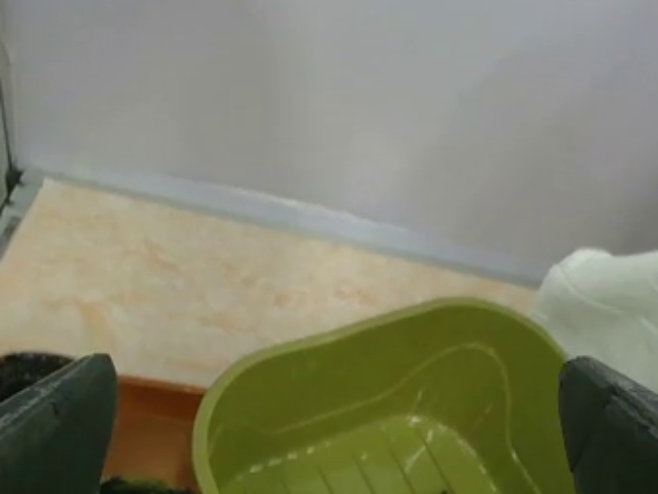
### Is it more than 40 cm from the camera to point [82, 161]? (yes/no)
yes

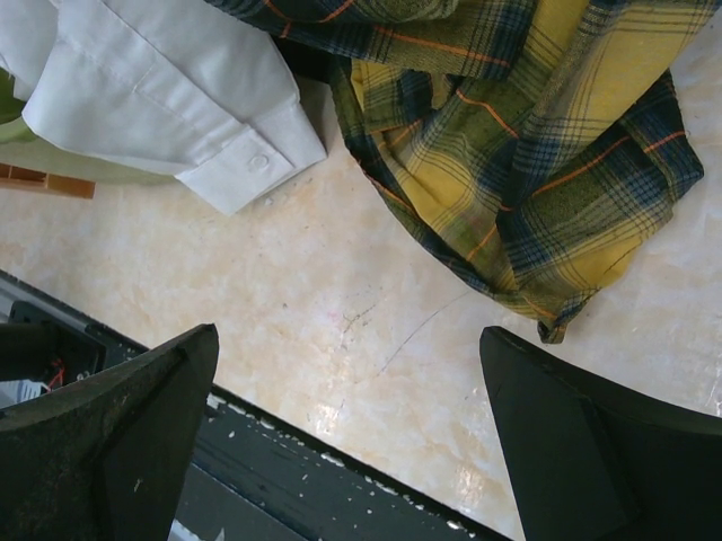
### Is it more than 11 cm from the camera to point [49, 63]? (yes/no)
yes

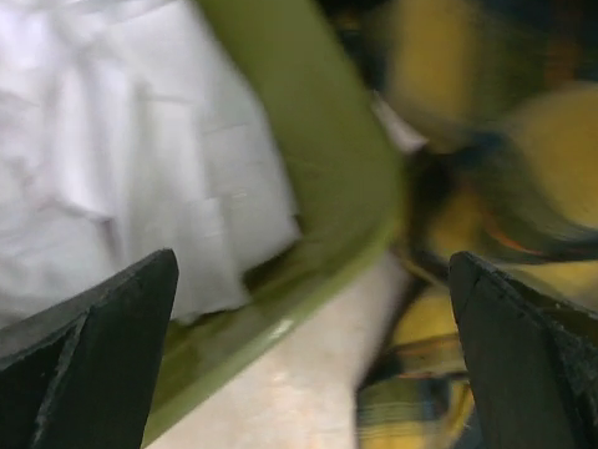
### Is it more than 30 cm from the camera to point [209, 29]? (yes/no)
yes

